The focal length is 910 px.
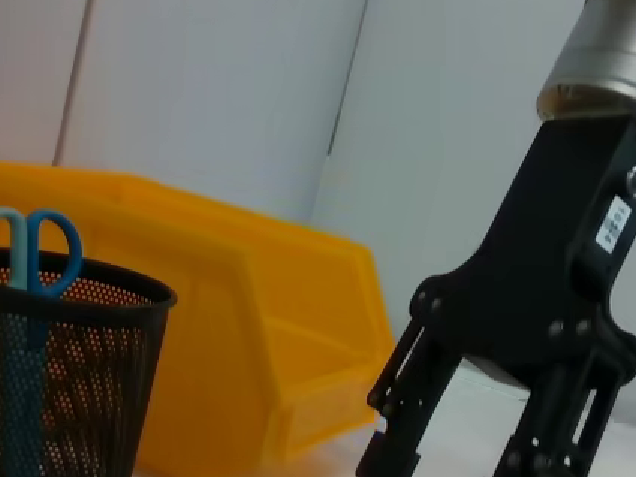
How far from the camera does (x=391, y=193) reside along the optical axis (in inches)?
35.14

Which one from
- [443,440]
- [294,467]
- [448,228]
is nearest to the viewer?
[294,467]

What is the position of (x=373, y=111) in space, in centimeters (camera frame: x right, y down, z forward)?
(5.5, -12.6, 89.9)

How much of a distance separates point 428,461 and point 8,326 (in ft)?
1.045

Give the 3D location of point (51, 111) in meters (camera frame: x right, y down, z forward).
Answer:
(-0.158, -0.076, 0.547)

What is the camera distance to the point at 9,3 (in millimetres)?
497

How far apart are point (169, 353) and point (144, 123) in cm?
24.6

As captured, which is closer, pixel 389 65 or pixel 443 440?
pixel 443 440

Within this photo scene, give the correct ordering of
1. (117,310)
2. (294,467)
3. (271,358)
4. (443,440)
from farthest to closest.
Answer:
(443,440) → (294,467) → (271,358) → (117,310)

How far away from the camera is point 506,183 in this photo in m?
0.844

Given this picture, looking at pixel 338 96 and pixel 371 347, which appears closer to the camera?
pixel 371 347

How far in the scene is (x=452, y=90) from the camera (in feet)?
2.838

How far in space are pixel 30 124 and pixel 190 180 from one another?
0.182m

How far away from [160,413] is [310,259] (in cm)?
14.0

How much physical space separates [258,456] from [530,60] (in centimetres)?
54.5

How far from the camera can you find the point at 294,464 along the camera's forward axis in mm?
498

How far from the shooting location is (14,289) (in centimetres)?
30.7

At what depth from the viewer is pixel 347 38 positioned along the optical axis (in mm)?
886

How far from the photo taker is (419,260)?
2.887ft

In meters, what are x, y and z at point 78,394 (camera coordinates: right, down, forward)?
(-0.083, 0.054, 0.319)

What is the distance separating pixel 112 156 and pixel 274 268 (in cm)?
14.8

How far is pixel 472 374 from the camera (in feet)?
2.642
